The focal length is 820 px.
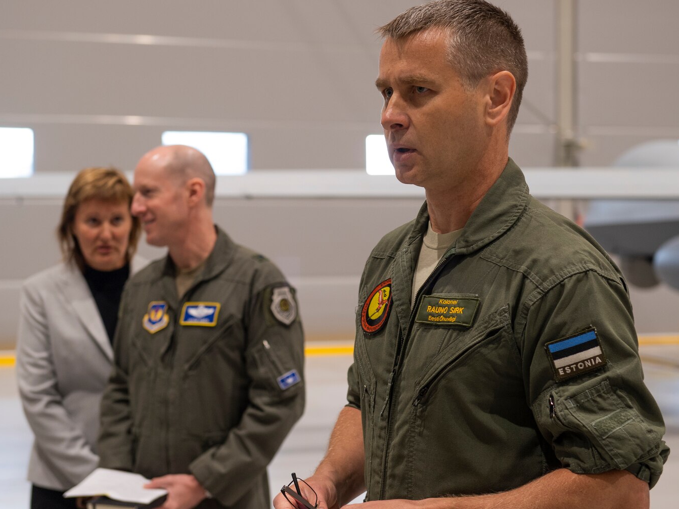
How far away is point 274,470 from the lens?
17.8 feet

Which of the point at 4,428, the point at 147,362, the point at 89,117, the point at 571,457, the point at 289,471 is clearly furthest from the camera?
the point at 89,117

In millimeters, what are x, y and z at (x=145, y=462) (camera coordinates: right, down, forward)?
(-572, 612, 2398)

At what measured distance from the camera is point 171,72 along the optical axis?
36.5 feet

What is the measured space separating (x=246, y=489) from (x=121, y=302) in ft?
2.42

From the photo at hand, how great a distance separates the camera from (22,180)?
5.64m

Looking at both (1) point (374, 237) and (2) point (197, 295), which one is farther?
(1) point (374, 237)

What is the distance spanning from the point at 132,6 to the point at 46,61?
1.34 m

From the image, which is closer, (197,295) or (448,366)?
(448,366)

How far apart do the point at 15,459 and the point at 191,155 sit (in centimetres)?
412

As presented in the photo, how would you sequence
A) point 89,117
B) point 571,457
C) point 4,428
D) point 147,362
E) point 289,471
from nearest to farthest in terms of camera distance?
point 571,457, point 147,362, point 289,471, point 4,428, point 89,117

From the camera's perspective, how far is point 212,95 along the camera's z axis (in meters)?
11.3

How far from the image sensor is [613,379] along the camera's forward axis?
1.09 meters

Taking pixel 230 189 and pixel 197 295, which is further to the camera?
pixel 230 189

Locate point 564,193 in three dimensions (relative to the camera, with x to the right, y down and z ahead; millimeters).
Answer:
(1634, -440, 5942)

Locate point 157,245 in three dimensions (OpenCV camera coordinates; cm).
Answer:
(-57, -3, 254)

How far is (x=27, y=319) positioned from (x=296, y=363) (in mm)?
958

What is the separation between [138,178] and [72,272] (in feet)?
1.65

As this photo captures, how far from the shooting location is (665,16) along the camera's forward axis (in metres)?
12.6

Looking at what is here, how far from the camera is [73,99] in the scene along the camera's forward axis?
35.3 ft

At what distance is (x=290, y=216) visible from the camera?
11514 millimetres

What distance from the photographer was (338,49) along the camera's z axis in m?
11.8

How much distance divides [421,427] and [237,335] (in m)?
1.25
